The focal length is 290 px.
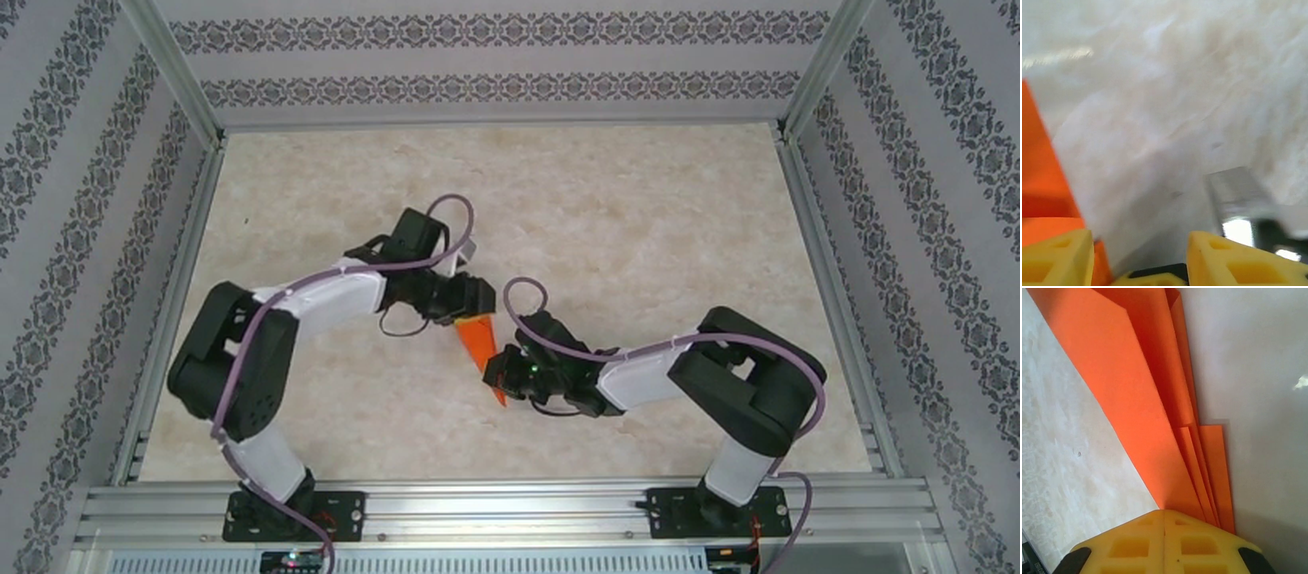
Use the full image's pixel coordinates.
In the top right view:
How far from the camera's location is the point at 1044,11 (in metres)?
0.11

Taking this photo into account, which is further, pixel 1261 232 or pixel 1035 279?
pixel 1261 232

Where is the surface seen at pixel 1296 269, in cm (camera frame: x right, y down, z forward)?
(3.0, 2.9, 6.9)

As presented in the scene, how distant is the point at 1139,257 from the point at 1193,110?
0.10 meters

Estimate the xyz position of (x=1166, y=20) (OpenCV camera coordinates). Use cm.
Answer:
(0.1, -7.0, 16.2)

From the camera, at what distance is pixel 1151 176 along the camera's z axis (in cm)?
18.1

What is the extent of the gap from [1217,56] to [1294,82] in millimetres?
152

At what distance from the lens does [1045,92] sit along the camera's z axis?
118 millimetres

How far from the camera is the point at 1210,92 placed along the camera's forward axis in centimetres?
20.8

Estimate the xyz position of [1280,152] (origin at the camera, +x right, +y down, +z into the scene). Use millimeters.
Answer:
(127, 10, 331)

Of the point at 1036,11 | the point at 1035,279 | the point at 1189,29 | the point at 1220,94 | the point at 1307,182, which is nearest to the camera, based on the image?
the point at 1035,279

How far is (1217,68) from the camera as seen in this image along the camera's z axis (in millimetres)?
208

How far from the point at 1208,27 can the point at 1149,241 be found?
14.7 cm

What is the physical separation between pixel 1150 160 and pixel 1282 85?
0.620 feet

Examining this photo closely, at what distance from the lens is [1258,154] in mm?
291

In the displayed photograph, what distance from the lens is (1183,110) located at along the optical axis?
19.0 centimetres

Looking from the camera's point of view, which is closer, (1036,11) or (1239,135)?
(1036,11)

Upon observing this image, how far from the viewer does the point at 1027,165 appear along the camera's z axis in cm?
11.9

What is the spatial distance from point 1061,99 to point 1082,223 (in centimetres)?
6.7

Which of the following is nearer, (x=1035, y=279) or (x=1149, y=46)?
(x=1035, y=279)

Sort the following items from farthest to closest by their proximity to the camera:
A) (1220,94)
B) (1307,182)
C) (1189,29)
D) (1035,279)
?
1. (1307,182)
2. (1220,94)
3. (1189,29)
4. (1035,279)

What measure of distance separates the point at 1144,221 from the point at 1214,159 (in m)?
0.08

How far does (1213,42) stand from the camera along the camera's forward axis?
0.20m
